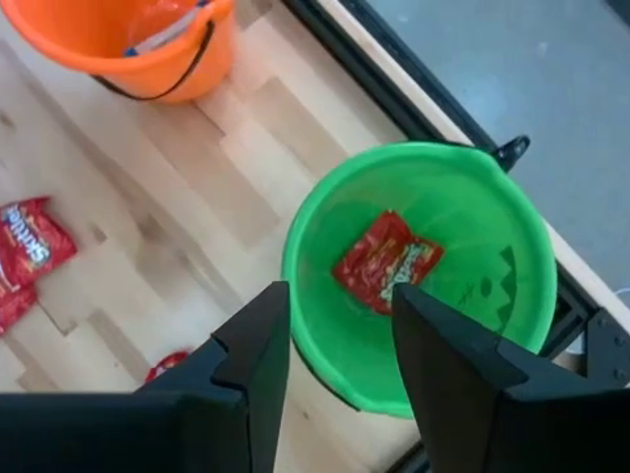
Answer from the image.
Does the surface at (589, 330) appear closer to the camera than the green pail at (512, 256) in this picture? Nope
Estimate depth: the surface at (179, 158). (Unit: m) I'd say 0.401 m.
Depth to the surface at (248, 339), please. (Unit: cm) The camera is 7.5 cm from the surface at (248, 339).
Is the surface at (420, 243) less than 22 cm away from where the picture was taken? Nope
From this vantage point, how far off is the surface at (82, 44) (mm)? Approximately 338 mm.
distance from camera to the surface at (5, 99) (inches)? Looks like 15.9 in.
